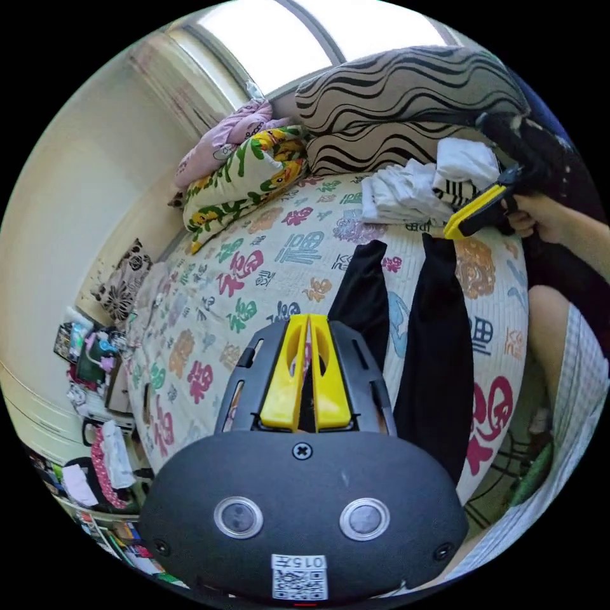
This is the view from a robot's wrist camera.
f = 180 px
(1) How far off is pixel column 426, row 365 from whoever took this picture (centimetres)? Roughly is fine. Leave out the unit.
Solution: 30
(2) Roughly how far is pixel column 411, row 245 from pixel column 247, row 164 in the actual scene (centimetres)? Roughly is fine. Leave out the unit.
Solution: 94
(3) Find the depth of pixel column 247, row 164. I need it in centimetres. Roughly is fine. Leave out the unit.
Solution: 76
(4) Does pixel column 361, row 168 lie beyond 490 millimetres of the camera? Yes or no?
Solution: Yes.
